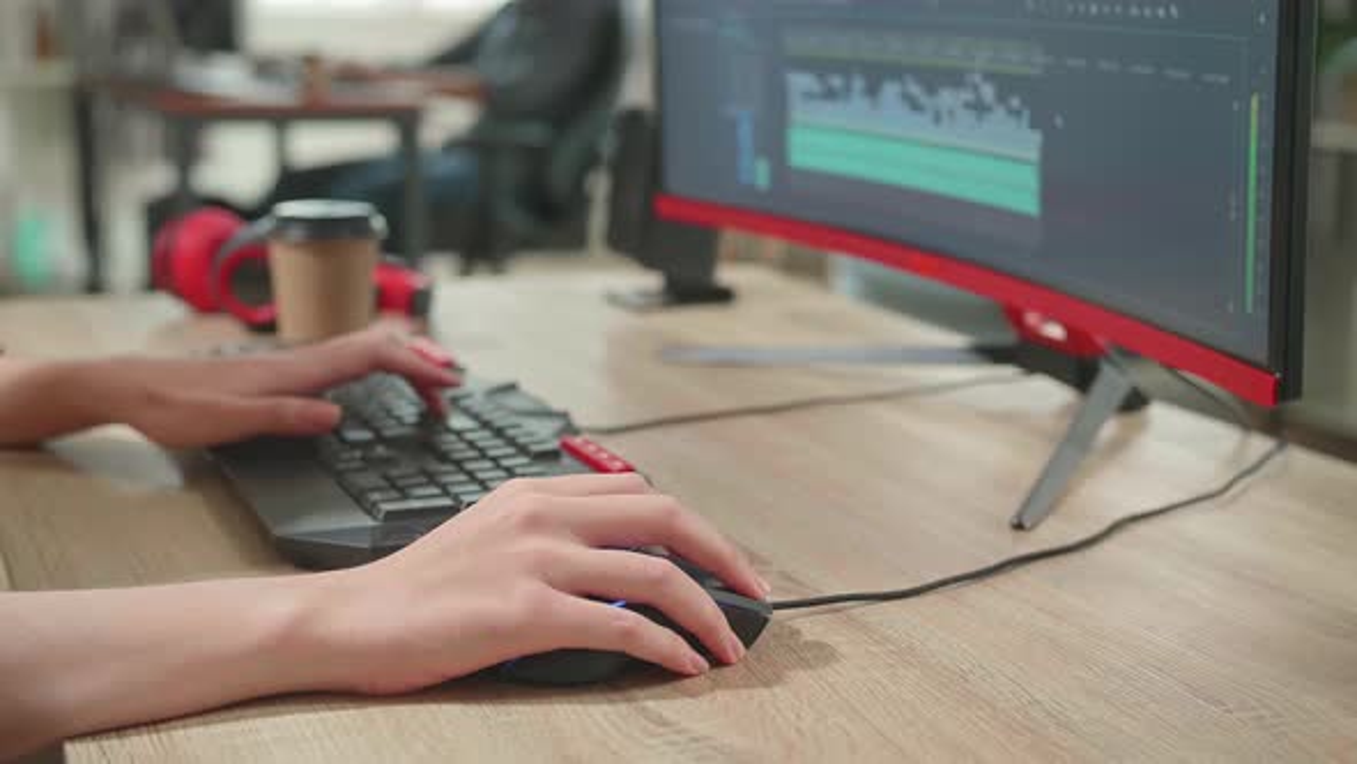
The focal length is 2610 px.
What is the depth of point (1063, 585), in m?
1.340
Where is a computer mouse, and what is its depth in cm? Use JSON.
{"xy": [619, 663], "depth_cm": 121.9}
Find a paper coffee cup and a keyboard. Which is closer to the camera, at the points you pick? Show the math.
Paper coffee cup: pixel (323, 268), depth ≈ 182.7 cm
Keyboard: pixel (401, 468), depth ≈ 142.7 cm
Comparison: 142.7 < 182.7
Closer: keyboard
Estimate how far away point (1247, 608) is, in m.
1.316
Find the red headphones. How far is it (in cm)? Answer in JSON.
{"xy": [242, 270], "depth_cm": 195.5}
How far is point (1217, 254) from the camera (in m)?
1.382
